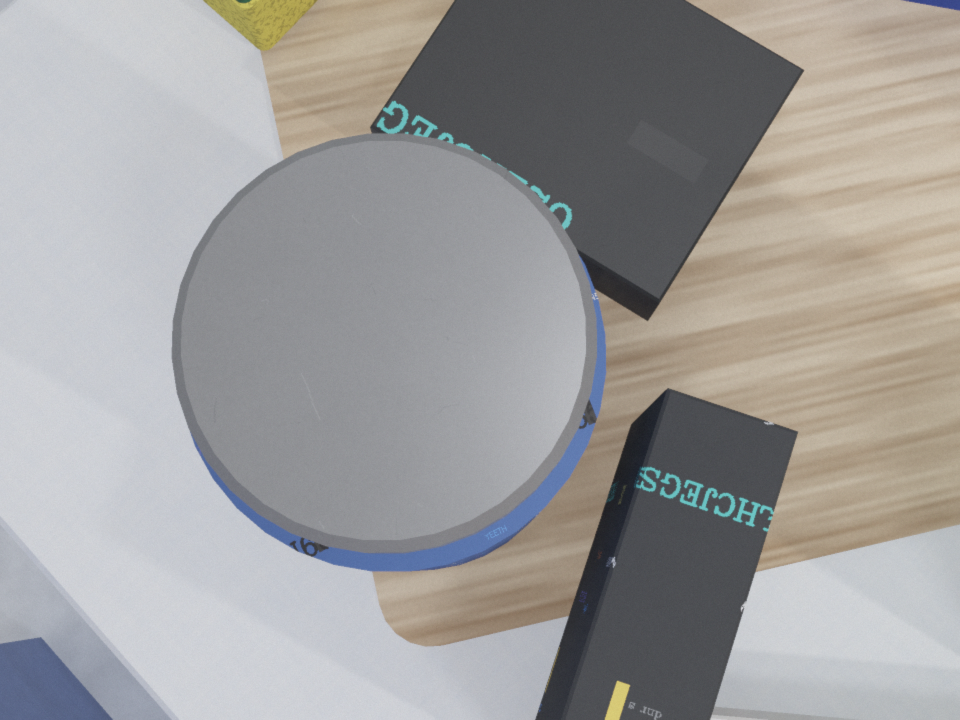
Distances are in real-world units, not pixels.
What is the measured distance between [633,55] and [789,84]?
4.1cm

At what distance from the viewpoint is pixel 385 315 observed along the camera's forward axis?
0.729 feet

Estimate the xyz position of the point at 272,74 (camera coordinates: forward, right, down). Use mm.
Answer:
(375, -58, -80)

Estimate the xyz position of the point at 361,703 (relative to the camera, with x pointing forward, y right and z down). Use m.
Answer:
(0.350, -0.031, 0.090)

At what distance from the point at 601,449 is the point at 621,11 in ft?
0.377

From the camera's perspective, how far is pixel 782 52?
37.5 cm

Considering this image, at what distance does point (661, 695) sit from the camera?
276mm

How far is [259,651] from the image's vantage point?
353mm

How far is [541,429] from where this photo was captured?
0.219 m

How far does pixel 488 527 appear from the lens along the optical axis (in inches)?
9.20

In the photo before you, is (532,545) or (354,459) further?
(532,545)

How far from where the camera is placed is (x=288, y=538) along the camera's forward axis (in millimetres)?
235

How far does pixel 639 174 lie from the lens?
34.3 centimetres

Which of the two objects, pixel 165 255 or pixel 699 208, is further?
pixel 165 255

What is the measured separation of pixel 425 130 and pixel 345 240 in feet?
0.417

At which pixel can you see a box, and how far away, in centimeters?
(601,119), 34.5 centimeters

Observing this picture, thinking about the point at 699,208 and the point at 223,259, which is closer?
the point at 223,259

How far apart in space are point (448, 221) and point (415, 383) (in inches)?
1.10
